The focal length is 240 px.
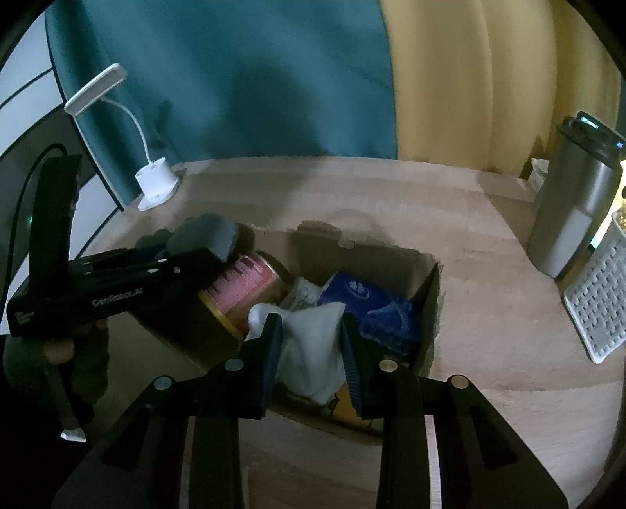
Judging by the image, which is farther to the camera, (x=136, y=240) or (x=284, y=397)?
(x=136, y=240)

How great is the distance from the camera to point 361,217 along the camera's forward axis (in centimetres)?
29.7

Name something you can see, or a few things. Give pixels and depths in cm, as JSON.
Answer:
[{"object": "cardboard box", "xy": [430, 313], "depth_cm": 13.5}, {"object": "pale sock", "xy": [313, 352], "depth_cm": 10.3}, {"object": "teal curtain", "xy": [254, 78], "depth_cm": 32.9}]

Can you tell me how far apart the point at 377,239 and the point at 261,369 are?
220mm

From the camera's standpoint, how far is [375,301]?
6.40 inches

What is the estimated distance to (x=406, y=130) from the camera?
0.330 meters

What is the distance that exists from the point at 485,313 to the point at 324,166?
342 millimetres

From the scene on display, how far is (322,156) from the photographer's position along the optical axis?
43.6 cm

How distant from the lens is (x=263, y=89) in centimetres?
34.5

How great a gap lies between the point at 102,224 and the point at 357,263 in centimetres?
68.3

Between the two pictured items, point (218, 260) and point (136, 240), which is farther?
point (136, 240)

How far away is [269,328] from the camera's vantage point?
0.100 metres

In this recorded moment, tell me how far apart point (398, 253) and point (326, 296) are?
0.058 meters

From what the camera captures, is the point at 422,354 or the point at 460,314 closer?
the point at 422,354

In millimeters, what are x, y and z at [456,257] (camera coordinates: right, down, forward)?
(156, 1, 224)

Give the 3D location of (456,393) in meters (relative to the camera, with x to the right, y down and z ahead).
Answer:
(0.046, 0.043, 0.057)

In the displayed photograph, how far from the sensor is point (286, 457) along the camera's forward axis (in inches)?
5.33

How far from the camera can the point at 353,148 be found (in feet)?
1.325
